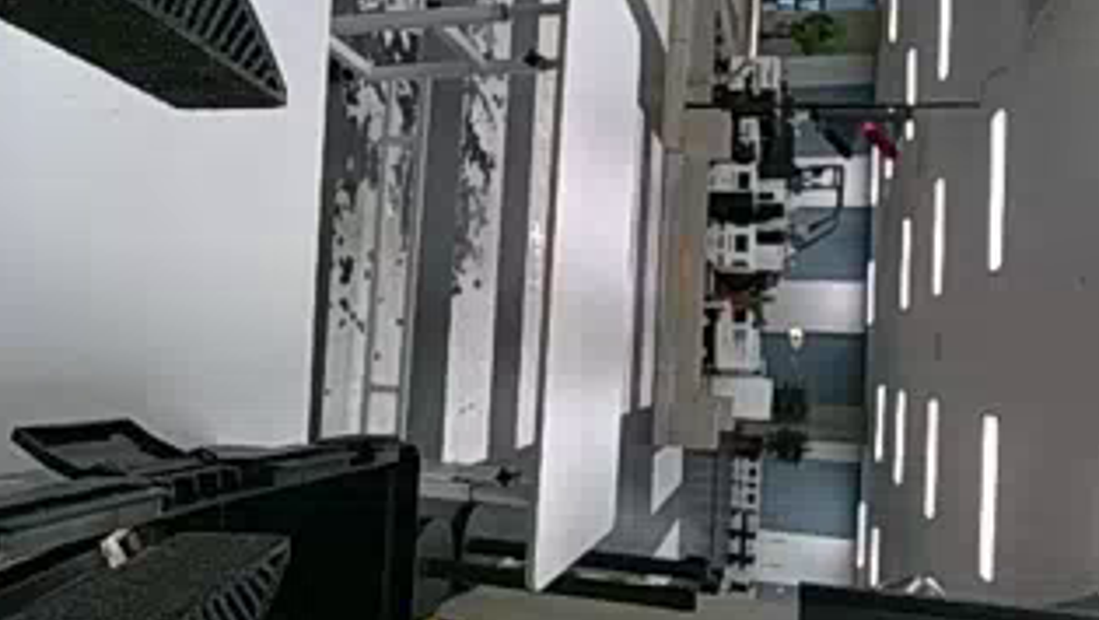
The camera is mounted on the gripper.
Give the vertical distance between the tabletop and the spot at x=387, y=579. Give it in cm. 13.6
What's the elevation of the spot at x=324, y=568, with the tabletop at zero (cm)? 9.3
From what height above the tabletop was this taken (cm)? 37.3
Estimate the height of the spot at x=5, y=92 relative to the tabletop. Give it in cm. 0.0
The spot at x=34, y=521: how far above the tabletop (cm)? 14.2
